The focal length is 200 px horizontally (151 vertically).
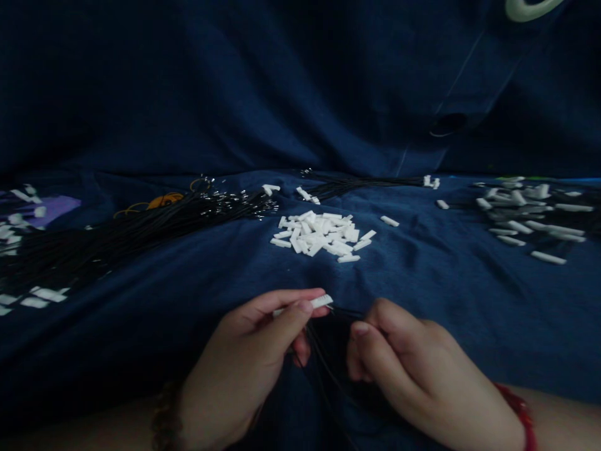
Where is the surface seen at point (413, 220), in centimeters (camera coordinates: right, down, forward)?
(18.4, -1.1, 33.4)

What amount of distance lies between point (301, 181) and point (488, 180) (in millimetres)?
411

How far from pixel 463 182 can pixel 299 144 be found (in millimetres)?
363

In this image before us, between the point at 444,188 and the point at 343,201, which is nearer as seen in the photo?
the point at 343,201

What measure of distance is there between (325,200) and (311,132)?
0.520 ft

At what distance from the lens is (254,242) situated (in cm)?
28.5

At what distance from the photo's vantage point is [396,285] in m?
0.240

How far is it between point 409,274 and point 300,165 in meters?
0.320

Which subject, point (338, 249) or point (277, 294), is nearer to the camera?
point (277, 294)

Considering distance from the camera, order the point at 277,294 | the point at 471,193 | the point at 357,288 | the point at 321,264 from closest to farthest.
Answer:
the point at 277,294 < the point at 357,288 < the point at 321,264 < the point at 471,193

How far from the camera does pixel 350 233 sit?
0.303 meters

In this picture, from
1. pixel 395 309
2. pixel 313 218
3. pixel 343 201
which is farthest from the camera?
pixel 343 201

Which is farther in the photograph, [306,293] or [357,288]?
[357,288]

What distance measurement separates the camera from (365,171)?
41.2 centimetres

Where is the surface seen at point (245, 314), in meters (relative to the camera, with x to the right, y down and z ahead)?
(-0.044, 0.094, 0.155)

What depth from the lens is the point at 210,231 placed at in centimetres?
28.9

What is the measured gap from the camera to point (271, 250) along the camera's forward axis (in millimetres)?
276

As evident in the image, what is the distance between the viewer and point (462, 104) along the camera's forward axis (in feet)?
1.041

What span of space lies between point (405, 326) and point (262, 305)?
0.106m

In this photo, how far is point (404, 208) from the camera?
0.361 m

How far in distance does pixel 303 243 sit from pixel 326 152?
0.244 metres

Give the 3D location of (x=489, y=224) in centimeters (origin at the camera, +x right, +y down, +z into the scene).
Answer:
(31.5, -0.2, 34.6)

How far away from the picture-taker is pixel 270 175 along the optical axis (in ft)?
1.348
